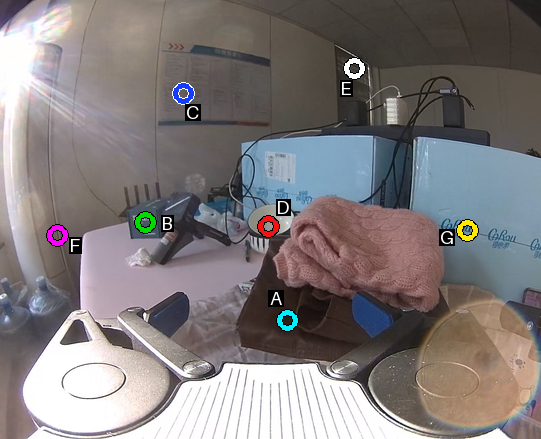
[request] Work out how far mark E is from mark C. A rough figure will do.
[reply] 280cm
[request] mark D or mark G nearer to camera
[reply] mark G
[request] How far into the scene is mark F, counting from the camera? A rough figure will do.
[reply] 124cm
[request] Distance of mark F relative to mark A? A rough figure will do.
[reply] 174cm
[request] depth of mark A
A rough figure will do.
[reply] 27cm
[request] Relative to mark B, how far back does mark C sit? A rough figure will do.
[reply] 107cm
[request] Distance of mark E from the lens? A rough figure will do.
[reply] 316cm
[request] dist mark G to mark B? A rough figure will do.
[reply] 83cm
